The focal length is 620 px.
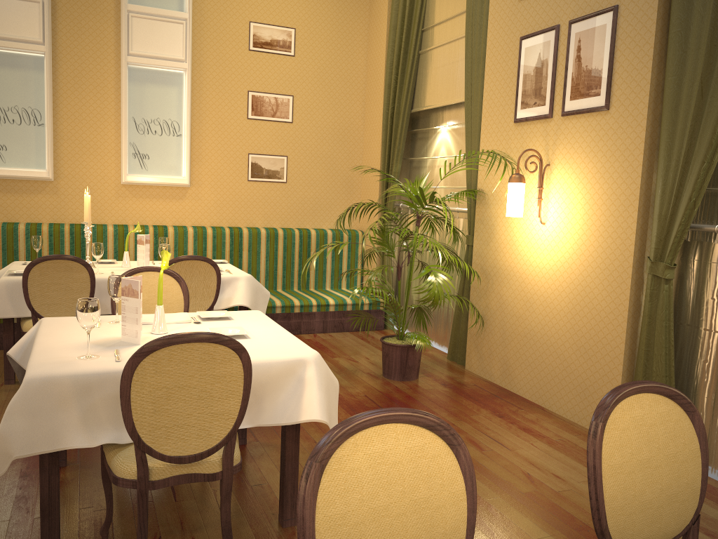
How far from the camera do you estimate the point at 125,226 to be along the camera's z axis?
614 centimetres

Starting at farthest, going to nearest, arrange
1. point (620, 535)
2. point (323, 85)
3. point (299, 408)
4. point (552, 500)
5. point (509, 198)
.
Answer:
point (323, 85) → point (509, 198) → point (552, 500) → point (299, 408) → point (620, 535)

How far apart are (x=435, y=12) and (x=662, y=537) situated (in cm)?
533

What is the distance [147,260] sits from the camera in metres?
5.09

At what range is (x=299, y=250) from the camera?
684cm

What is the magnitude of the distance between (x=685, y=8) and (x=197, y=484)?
3.55m

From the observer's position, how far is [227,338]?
2.10m

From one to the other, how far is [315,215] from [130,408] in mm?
5125

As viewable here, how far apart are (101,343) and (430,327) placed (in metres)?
3.97

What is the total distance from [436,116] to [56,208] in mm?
3792

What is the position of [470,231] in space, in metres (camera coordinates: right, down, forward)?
(0.94, -0.32, 5.22)

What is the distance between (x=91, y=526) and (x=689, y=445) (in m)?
2.29

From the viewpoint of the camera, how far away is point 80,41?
589cm

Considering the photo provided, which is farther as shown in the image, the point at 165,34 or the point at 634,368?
the point at 165,34

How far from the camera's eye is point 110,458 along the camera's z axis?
225cm

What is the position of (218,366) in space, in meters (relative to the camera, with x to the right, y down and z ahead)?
(-0.48, 0.33, 2.13)

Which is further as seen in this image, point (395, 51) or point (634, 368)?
point (395, 51)

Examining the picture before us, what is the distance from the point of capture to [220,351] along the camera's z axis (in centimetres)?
211

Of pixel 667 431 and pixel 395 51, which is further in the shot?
pixel 395 51

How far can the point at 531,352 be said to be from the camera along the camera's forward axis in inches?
177

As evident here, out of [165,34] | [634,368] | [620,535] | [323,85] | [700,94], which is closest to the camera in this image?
[620,535]

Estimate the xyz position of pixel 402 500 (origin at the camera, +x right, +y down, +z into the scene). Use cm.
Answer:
(10, 50, 135)

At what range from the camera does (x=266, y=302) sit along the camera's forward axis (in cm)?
507
